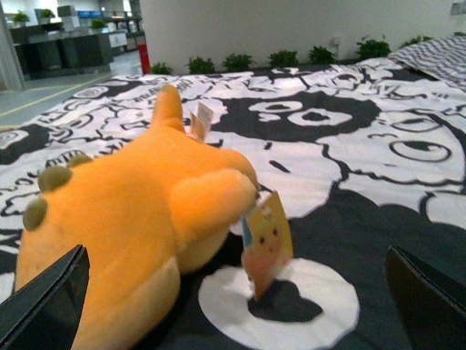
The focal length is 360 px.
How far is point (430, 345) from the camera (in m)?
0.084
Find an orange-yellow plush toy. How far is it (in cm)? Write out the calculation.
Position in the image: (153, 206)
Opposite edges: (58, 167), (178, 287)
Size in the image = sqrt((178 - 58)**2 + (287 - 167)**2) = 170 px
Actual size ~ 11.4 cm
Depth = focal length * actual size / size in the image = 360 * 11.4 / 170 = 24.1 cm
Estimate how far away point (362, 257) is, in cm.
30.7
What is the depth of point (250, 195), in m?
0.270
